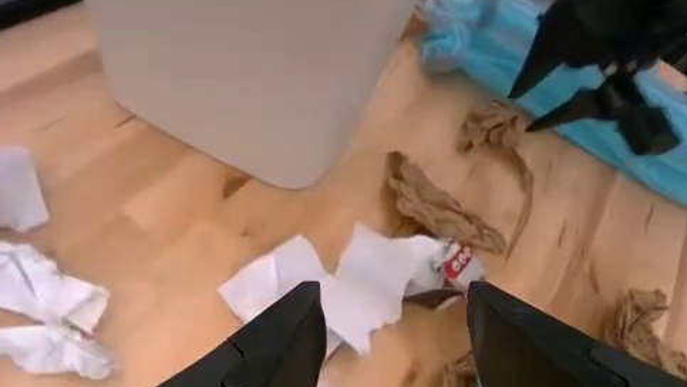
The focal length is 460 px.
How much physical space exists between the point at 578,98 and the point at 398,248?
7.75 inches

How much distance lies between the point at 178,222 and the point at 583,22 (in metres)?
0.302

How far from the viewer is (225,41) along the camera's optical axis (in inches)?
10.83

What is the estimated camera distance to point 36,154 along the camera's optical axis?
1.062ft

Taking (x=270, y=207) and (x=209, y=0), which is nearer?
(x=209, y=0)

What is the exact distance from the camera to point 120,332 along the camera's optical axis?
27.3 cm

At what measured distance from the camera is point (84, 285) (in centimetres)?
26.4

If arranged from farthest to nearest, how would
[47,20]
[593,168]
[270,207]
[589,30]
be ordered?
[593,168]
[47,20]
[270,207]
[589,30]

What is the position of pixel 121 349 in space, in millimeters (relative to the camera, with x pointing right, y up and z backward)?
(-130, -92, -268)

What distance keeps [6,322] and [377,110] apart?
1.069 feet

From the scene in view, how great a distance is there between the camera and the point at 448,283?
318mm

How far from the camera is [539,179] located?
1.490 ft

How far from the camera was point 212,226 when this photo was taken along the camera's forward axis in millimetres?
329

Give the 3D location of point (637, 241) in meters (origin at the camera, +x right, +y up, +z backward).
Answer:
(0.294, -0.047, -0.446)

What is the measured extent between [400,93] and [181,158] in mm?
225

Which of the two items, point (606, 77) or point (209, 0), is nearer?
point (209, 0)

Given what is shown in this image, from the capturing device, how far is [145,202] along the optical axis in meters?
0.326

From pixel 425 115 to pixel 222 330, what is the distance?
11.15 inches

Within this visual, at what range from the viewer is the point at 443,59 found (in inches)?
18.98

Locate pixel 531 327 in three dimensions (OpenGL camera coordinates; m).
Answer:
(0.032, -0.023, -0.077)

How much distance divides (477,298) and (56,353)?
0.242 m

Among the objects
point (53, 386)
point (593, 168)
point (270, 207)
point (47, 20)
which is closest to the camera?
point (53, 386)

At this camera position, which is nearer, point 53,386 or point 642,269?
point 53,386
